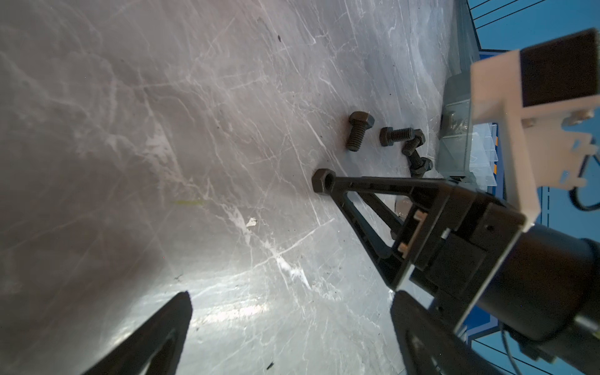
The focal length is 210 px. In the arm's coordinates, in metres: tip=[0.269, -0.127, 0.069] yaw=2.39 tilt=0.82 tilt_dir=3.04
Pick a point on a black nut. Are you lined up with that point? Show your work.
Black nut: pixel (323, 177)
Where the gripper would land if lowered straight down: (232, 266)
Gap right in the picture ≈ 0.077 m
Gap up in the picture ≈ 0.055 m
Picture right, in the arm's axes = (cos(yaw), sin(yaw)) = (cos(2.39), sin(2.39)) = (-0.731, 0.683)
Picture up, in the arm's axes = (-sin(yaw), cos(yaw)) = (-0.683, -0.731)
Move = gap right × picture right + gap up × picture up = 0.077 × (-0.731, 0.683) + 0.055 × (-0.683, -0.731) = (-0.094, 0.012) m
Target = tip + move = (0.269, -0.127) + (-0.094, 0.012) = (0.175, -0.115) m
Length of the move = √((-0.094)² + 0.012²) = 0.095 m
Lined up (within 0.02 m)? 0.095 ≥ 0.02, so no
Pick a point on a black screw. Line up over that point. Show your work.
Black screw: pixel (361, 120)
Where the gripper would land if lowered straight down: (232, 266)
Gap right in the picture ≈ 0.122 m
Gap up in the picture ≈ 0.107 m
Picture right, in the arm's axes = (cos(yaw), sin(yaw)) = (cos(2.39), sin(2.39)) = (-0.731, 0.683)
Picture up, in the arm's axes = (-sin(yaw), cos(yaw)) = (-0.683, -0.731)
Move = gap right × picture right + gap up × picture up = 0.122 × (-0.731, 0.683) + 0.107 × (-0.683, -0.731) = (-0.162, 0.005) m
Target = tip + move = (0.269, -0.127) + (-0.162, 0.005) = (0.107, -0.122) m
Length of the move = √((-0.162)² + 0.005²) = 0.162 m
Lined up to begin with (within 0.02 m)? 0.162 ≥ 0.02, so no
